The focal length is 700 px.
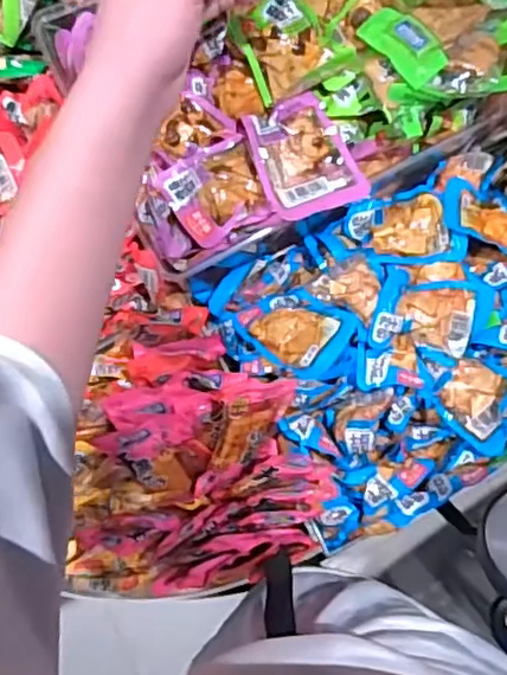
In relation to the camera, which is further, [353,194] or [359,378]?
[359,378]

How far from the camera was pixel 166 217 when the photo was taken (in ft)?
1.731

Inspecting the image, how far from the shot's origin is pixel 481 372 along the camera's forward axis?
1.910ft

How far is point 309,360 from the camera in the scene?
0.576 meters

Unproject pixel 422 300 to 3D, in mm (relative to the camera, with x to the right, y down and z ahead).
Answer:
(137, -31, 568)

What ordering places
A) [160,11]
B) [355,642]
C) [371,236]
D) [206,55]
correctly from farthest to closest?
1. [371,236]
2. [206,55]
3. [355,642]
4. [160,11]

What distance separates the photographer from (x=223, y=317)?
610 mm

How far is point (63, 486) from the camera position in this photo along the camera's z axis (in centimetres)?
37.2

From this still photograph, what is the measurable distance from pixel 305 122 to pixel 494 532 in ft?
1.158

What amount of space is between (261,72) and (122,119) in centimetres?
18.0

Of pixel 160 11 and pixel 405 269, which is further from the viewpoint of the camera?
pixel 405 269

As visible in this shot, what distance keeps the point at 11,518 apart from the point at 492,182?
1.599ft

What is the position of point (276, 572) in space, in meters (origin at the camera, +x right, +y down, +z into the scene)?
(0.017, 0.173, 0.529)

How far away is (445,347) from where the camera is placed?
0.577 m

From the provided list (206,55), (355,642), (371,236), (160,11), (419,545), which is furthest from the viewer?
(419,545)

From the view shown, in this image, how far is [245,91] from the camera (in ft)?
1.727

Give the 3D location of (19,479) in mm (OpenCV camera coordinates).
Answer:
(-115, 69, 351)

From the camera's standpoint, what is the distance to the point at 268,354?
593 mm

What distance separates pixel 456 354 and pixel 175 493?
10.35 inches

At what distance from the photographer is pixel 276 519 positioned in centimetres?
58.3

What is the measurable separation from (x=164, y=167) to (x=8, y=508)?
298mm

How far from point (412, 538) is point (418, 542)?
15mm
